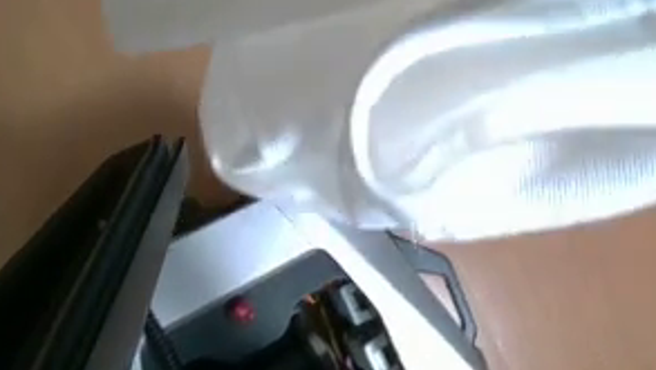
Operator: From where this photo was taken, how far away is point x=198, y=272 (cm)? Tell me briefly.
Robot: Along the camera's viewing axis, point x=198, y=272 is 99.7 centimeters out.
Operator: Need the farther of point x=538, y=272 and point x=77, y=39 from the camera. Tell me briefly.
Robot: For point x=538, y=272 versus point x=77, y=39, the deeper object is point x=538, y=272.
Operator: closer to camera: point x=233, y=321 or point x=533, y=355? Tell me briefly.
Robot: Comparing point x=233, y=321 and point x=533, y=355, the smaller distance from the camera belongs to point x=233, y=321.
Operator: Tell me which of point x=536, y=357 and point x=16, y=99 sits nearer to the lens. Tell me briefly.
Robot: The nearer to the camera, of point x=536, y=357 and point x=16, y=99, is point x=16, y=99.
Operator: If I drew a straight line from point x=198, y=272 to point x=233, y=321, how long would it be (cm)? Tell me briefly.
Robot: Between point x=198, y=272 and point x=233, y=321, the distance is 8.5 centimeters.
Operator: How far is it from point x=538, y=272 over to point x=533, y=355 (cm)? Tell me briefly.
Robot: The distance of point x=538, y=272 from point x=533, y=355 is about 17.1 centimeters.
